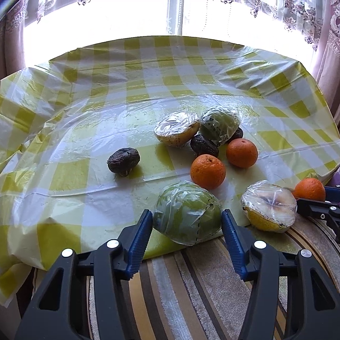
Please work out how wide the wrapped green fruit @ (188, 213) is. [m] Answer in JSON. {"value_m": 0.052}
